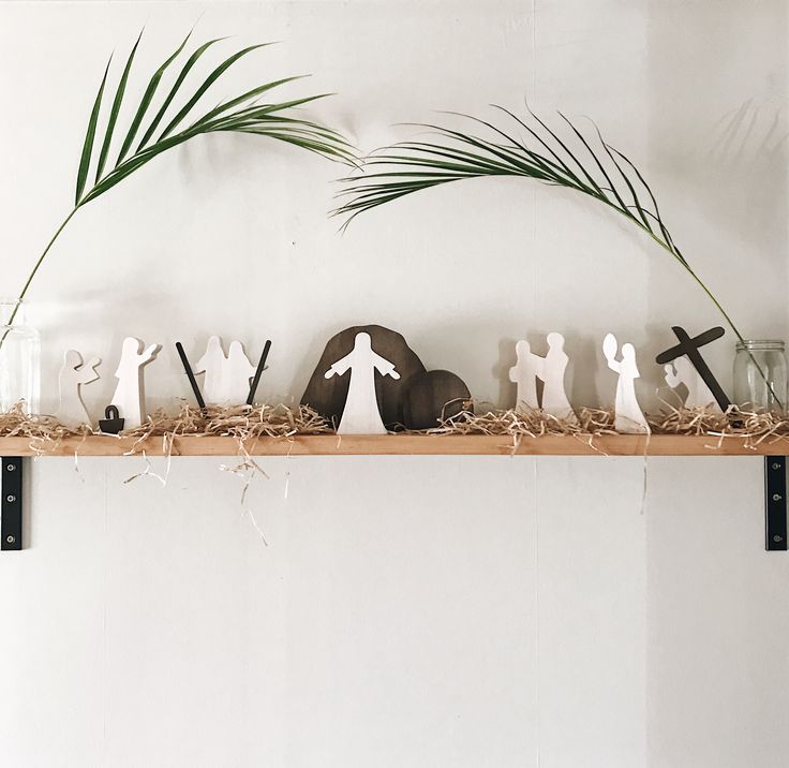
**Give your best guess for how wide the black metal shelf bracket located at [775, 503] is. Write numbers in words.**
Three centimetres.

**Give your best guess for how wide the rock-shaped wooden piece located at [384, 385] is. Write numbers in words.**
Eighteen centimetres.

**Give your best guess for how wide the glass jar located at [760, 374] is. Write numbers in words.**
Eight centimetres.

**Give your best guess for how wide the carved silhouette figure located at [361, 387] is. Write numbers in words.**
Eleven centimetres.

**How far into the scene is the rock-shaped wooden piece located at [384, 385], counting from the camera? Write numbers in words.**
One hundred seventy-one centimetres.

